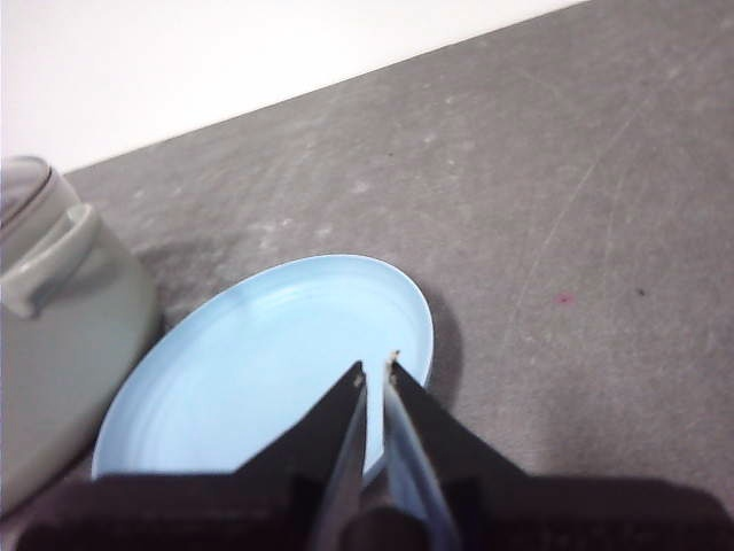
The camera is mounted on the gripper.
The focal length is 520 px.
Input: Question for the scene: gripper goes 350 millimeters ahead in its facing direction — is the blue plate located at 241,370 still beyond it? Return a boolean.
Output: false
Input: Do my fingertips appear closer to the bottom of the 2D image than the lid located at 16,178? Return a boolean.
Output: True.
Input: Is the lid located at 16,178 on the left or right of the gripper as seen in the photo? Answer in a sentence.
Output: In this image, the lid located at 16,178 sits on the gripper's left.
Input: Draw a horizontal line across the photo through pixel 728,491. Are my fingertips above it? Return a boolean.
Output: True.
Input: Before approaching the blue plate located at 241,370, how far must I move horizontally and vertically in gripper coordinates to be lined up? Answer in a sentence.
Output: The sideways and vertical offset from the gripper's axis to the blue plate located at 241,370 is 8.6 centimeters left and 10.5 centimeters down.
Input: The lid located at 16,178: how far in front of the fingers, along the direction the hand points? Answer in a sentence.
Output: The fingertips would draw even with the lid located at 16,178 after a forward move of 26.2 centimeters.
